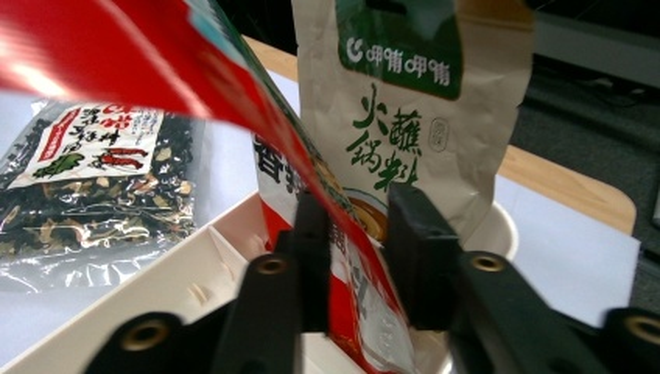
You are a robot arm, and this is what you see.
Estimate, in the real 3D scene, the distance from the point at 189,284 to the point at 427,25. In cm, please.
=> It comes to 18.6 cm.
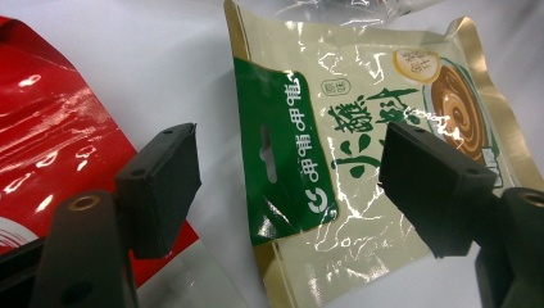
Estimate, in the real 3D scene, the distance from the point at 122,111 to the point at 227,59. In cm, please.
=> It comes to 5.5 cm.
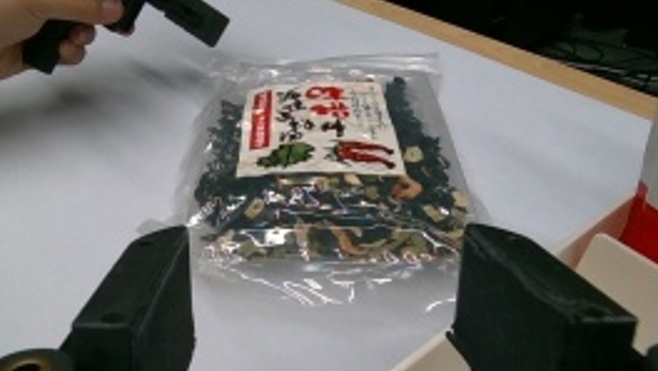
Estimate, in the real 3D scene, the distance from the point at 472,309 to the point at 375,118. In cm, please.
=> It comes to 28.5 cm.
